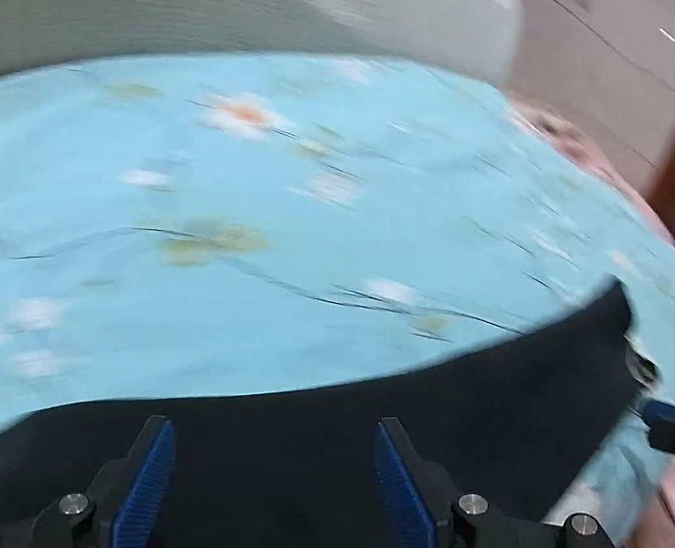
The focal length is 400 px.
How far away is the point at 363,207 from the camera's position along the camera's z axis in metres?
0.441

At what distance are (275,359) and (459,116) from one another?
0.651 metres

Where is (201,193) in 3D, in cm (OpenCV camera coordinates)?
(-12.8, -8.1, 37.1)

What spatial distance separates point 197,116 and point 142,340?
0.317m

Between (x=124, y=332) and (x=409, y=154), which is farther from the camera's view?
(x=409, y=154)

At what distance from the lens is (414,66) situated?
83.6 centimetres

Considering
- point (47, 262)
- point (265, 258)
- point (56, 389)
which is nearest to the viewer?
point (56, 389)

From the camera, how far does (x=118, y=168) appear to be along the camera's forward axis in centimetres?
35.3

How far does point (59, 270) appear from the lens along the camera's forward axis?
10.08 inches

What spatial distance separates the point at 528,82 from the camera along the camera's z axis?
139.4 cm

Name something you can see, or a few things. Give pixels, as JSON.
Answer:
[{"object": "pants", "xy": [249, 509]}]

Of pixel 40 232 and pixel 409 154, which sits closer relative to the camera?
pixel 40 232

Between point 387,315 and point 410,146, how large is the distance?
1.085 feet

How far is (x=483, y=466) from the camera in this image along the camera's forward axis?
23.6cm

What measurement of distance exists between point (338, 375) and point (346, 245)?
0.484ft

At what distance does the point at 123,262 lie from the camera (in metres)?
0.283

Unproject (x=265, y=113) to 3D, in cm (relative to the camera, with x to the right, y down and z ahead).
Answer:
(-8.8, -21.5, 50.1)

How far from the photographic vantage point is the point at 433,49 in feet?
2.760
